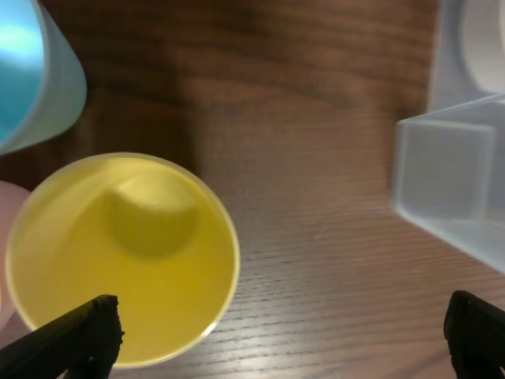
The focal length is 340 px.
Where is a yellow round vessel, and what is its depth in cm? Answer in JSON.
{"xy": [122, 233], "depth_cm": 19.3}
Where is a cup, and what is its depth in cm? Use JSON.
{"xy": [11, 74], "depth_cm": 17.2}
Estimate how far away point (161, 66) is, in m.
0.190
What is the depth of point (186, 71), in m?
0.194
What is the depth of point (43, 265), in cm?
12.7
